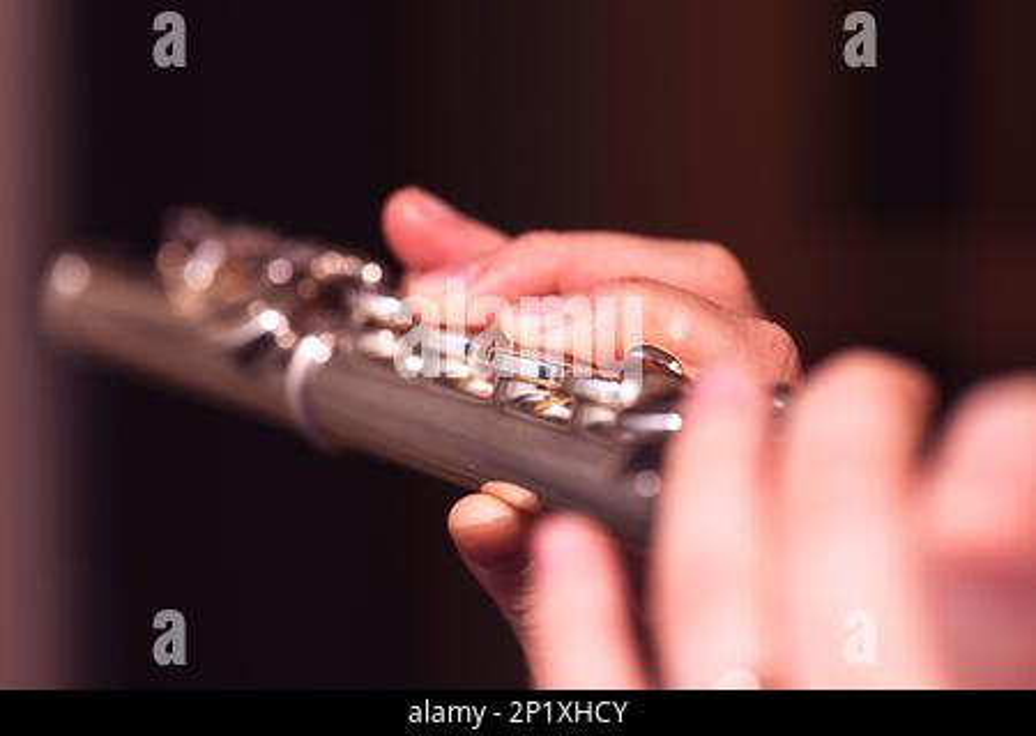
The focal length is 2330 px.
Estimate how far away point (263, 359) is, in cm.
83.6
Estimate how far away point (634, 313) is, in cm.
66.1
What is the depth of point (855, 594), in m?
0.497
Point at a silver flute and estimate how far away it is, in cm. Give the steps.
Location: (374, 366)
Endpoints: (51, 270), (659, 458)
Apparent size = √((659 − 51)² + (458 − 270)²) = 636 px
Real size ≈ 21.0 cm
Distance = focal length × real size ÷ apparent size = 2330 × 21.0 ÷ 636 = 76.9 cm
